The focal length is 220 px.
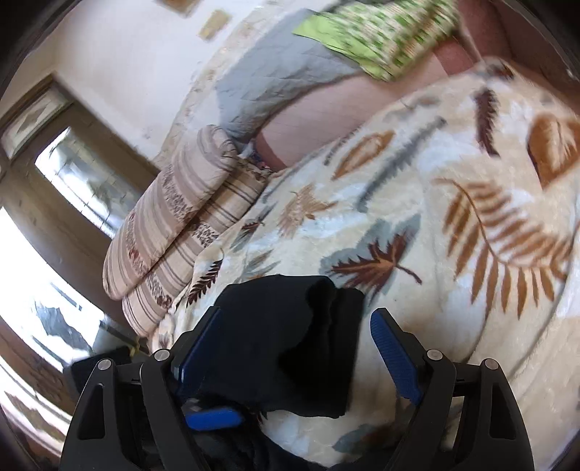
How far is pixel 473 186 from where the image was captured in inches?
6.57

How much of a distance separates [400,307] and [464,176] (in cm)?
15.2

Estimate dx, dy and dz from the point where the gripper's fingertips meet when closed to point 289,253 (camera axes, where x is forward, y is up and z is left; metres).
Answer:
(0.244, 0.031, 0.011)

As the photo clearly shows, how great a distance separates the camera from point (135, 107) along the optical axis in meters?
0.955

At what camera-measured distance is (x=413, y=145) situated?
0.294 meters

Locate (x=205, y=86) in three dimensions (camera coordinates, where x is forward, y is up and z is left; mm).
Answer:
(819, 811, 444)

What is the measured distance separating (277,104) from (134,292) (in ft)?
2.682

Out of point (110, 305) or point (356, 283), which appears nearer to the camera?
point (356, 283)

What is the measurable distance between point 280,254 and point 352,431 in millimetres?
297

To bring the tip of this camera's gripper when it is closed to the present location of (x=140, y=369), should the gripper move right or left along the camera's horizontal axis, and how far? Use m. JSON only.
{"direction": "left", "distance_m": 0.059}

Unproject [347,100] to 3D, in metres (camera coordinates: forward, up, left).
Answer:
(0.514, 0.419, -0.146)

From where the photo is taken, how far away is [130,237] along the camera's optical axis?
24.77 inches

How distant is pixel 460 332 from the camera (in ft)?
0.411

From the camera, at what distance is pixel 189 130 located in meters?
1.069

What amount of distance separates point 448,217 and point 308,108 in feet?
1.917

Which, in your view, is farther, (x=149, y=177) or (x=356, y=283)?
(x=149, y=177)

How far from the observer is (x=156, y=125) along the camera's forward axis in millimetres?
1067

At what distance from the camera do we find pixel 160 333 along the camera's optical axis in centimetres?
61.3

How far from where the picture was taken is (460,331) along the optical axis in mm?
126

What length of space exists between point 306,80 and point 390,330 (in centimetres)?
67.3

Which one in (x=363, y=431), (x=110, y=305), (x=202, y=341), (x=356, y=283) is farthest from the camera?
(x=110, y=305)

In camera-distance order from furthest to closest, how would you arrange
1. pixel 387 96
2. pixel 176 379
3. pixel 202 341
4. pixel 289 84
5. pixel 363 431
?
pixel 289 84 > pixel 387 96 > pixel 363 431 > pixel 202 341 > pixel 176 379

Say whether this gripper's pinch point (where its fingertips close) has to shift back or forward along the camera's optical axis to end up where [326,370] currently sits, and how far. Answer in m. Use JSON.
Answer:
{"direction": "forward", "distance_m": 0.052}

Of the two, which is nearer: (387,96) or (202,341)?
(202,341)

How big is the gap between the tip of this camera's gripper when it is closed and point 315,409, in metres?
0.117

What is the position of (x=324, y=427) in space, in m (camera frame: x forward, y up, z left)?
(0.168, -0.176, -0.029)

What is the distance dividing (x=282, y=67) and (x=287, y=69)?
2.0cm
